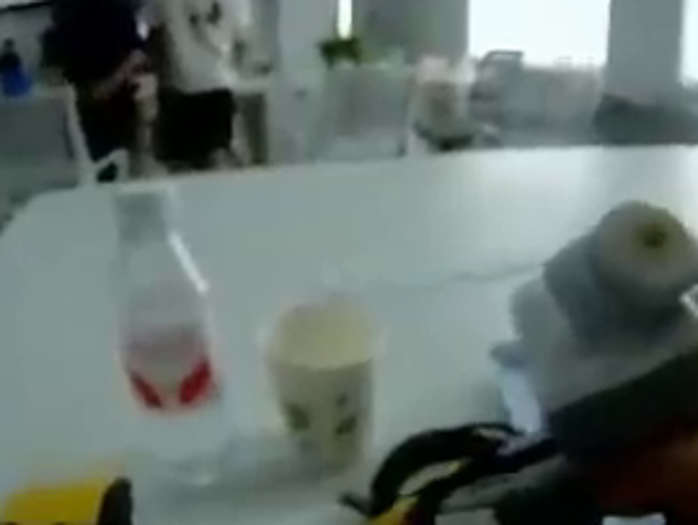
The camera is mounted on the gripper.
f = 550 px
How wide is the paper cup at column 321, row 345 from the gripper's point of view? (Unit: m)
0.053m.
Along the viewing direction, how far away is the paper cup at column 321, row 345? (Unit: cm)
32.8cm.
